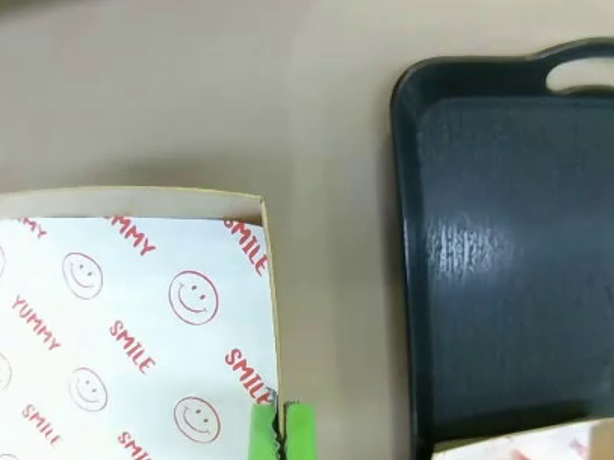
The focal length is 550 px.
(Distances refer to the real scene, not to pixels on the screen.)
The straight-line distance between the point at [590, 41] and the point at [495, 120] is 77 mm.
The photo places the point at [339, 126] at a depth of 316 mm.
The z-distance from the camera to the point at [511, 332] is 318 mm.
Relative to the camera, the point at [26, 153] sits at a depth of 314 mm.
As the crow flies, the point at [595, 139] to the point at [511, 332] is 133 mm.
